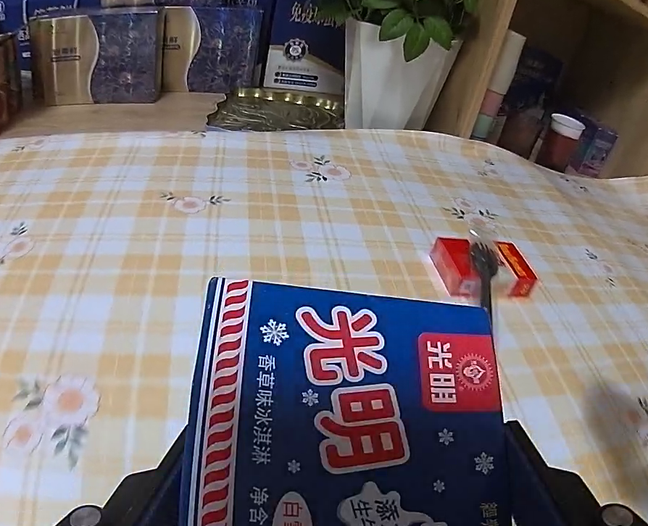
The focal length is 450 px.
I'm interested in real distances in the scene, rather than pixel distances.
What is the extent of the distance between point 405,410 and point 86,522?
0.237ft

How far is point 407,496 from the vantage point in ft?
0.274

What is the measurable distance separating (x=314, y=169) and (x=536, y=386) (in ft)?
1.100

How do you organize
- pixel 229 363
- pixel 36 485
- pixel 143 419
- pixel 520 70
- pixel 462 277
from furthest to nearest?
pixel 520 70
pixel 462 277
pixel 143 419
pixel 36 485
pixel 229 363

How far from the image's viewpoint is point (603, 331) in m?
0.378

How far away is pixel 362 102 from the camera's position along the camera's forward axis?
64.1cm

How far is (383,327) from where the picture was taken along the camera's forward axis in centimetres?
10.9

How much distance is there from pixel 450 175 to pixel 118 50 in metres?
0.560

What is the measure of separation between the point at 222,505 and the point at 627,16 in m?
0.942

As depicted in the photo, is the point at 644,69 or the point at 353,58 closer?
the point at 353,58

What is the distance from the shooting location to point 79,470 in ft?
0.657

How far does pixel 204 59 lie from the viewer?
0.709 metres

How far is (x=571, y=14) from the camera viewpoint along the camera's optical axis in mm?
806

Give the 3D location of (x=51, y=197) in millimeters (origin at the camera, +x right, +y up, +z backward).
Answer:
(-278, 73, -391)

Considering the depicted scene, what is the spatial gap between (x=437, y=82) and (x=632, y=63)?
50.5 cm

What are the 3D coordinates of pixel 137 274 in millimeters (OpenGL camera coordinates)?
(-146, -7, -329)

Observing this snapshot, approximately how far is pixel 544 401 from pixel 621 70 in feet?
2.713

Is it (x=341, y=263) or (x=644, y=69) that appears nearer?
(x=341, y=263)

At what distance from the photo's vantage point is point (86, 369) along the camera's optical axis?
254 millimetres

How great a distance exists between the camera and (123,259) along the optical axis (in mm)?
339

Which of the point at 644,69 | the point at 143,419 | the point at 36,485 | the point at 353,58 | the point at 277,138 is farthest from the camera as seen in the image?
the point at 644,69

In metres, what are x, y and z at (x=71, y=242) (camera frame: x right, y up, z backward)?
(-0.220, 0.023, -0.344)

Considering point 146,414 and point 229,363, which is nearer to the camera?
point 229,363
